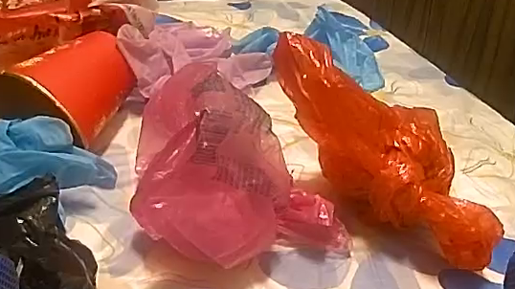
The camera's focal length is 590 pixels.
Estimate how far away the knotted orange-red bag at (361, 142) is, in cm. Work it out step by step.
Physical size ≈ 12.9 cm
Opposite edges: (286, 97), (502, 226)
Size in the image = √((502 − 286)² + (226 − 97)²) = 252 px
Distance = focal length × physical size ÷ size in the image = 590 × 12.9 ÷ 252 = 30.2 cm
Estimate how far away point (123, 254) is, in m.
0.286
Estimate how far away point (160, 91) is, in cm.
30.9
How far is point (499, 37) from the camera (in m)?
1.040
